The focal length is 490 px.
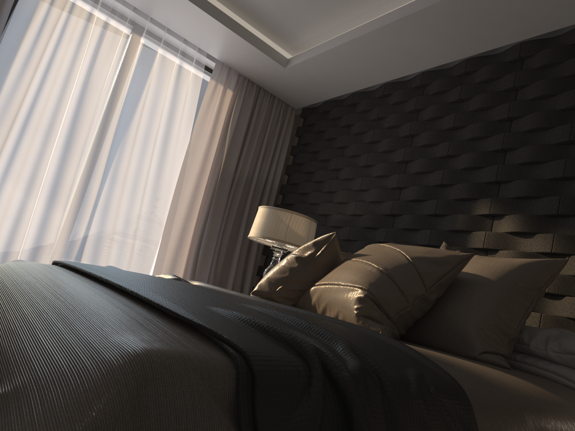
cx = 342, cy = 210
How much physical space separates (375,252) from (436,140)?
5.00 ft

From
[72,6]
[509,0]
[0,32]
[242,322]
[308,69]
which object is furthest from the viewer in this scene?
[308,69]

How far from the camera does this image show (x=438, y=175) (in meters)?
3.19

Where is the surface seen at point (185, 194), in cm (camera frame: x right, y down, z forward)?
(-131, -14, 413)

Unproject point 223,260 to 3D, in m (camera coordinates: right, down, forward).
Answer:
(-1.04, 0.44, 4.34)

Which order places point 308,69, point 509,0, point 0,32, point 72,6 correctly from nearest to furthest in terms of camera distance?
point 509,0
point 0,32
point 72,6
point 308,69

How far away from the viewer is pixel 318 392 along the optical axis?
78 centimetres

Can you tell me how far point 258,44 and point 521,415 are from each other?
346 centimetres

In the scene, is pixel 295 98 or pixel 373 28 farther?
pixel 295 98

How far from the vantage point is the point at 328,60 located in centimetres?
382

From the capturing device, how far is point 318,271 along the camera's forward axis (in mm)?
2143

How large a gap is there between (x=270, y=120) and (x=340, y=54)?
4.16 ft

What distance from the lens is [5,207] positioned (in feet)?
10.6

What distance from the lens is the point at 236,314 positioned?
0.97 m

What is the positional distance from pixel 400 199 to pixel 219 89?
1.98 meters

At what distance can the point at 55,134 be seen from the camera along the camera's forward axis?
3.38 meters

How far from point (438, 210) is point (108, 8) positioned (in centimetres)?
285

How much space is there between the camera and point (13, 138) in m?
3.28

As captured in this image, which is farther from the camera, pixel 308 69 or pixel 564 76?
pixel 308 69

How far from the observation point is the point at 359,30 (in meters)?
3.41

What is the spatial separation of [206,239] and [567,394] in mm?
3295

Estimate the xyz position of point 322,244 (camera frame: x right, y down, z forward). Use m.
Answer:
(-0.08, 0.15, 2.14)

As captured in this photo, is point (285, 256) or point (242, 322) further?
point (285, 256)
